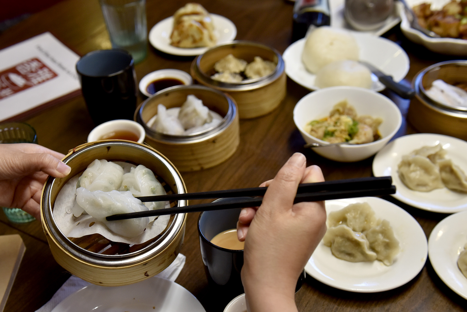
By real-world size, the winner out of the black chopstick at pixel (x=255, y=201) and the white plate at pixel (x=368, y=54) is the black chopstick.
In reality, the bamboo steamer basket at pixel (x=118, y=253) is 12 cm wide.
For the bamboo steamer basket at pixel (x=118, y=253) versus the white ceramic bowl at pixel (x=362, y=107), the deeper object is the white ceramic bowl.
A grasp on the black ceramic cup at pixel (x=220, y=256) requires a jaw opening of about 8 cm.
